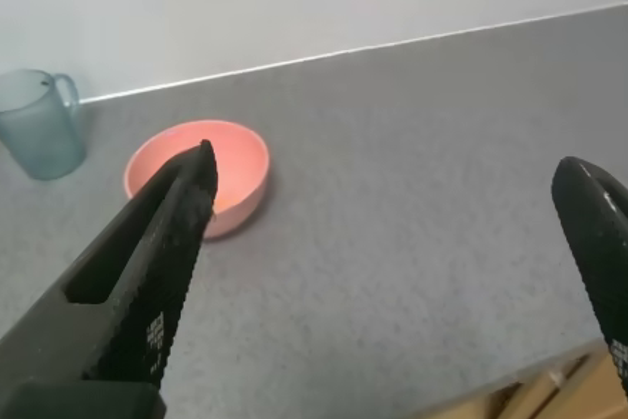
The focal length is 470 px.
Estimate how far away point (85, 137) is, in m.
0.633
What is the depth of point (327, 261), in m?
0.491
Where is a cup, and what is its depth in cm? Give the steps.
Location: (30, 124)
Edge pixels: (6, 74), (79, 163)
Size in the image = sqrt((79 - 6)^2 + (163 - 74)^2) = 115 px
Actual size: about 13.2 cm
Depth = focal length * actual size / size in the image = 470 * 13.2 / 115 = 53.9 cm
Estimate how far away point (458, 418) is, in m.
0.405
